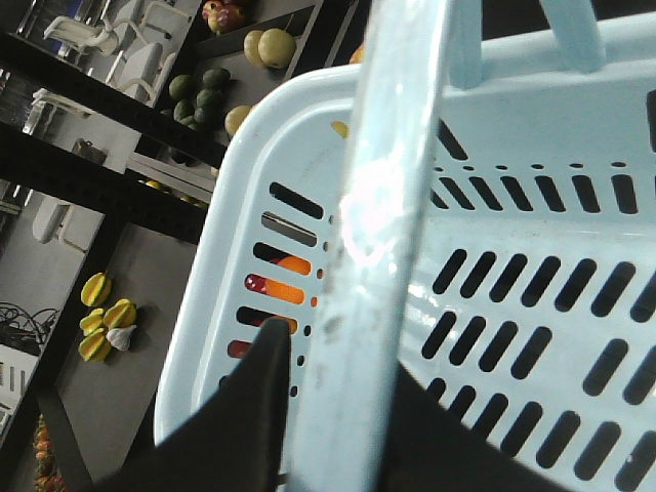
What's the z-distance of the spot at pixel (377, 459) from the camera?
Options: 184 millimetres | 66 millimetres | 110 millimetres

66 millimetres

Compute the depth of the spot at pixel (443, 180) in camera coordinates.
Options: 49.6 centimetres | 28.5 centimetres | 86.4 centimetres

28.5 centimetres

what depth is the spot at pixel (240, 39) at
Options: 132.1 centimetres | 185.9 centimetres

132.1 centimetres

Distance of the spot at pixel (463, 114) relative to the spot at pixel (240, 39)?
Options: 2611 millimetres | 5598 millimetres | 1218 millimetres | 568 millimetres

1218 millimetres

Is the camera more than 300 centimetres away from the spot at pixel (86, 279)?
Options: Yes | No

No

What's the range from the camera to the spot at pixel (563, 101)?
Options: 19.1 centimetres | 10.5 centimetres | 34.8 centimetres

19.1 centimetres

